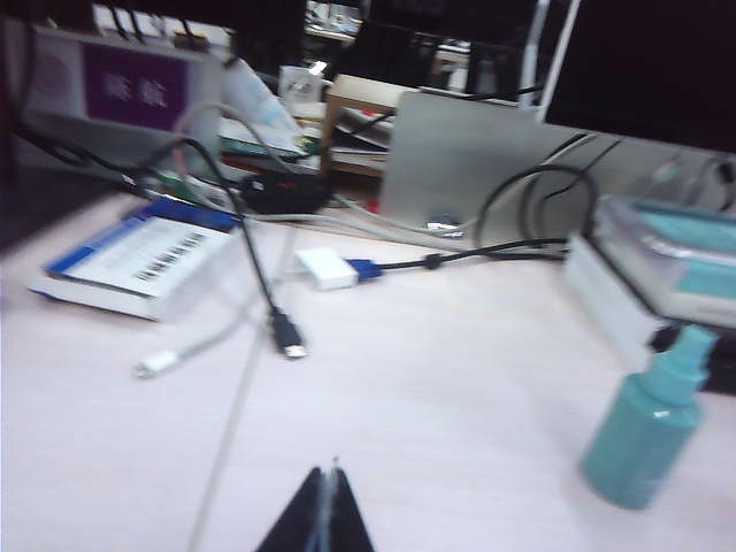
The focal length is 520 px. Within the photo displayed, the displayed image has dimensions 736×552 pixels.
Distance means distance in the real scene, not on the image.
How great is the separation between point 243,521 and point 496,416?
0.588 ft

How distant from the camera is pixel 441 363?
1.314ft

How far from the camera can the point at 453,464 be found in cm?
31.4

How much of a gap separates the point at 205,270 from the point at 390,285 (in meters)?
0.168

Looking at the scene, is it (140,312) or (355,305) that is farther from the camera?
(355,305)

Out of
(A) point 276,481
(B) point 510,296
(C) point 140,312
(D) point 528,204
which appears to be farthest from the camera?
(D) point 528,204

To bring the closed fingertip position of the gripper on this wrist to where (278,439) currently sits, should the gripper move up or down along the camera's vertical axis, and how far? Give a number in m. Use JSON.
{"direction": "down", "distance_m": 0.058}

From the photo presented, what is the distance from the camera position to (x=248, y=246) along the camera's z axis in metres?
0.467

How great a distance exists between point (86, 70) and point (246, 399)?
15.68 inches

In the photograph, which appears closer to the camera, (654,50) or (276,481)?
(276,481)

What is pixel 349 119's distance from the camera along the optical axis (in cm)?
63.2

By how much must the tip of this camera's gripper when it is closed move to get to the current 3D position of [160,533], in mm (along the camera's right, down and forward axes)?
(-93, 82, 151)

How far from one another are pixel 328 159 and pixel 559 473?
0.449 m

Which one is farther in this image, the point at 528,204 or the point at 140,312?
the point at 528,204

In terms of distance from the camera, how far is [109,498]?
0.257 meters

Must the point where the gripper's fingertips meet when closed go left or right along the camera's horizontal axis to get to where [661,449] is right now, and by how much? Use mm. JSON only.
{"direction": "right", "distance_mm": 160}

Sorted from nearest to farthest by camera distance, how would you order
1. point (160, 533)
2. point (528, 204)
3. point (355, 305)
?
point (160, 533)
point (355, 305)
point (528, 204)

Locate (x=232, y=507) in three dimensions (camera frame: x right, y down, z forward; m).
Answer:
(-0.073, 0.116, 0.264)

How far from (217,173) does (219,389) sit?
30.0 centimetres

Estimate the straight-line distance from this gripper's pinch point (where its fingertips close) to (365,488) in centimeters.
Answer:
20.8

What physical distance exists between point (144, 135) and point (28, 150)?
0.126 metres

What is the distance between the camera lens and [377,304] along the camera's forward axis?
0.464m

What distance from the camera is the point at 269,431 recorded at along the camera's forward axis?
31.2 cm

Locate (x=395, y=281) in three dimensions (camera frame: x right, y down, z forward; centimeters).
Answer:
(1.7, 0.4, 50.7)

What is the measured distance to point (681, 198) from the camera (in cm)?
59.0

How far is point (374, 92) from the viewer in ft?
2.162

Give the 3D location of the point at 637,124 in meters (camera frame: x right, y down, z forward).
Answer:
(0.206, -0.121, 0.416)
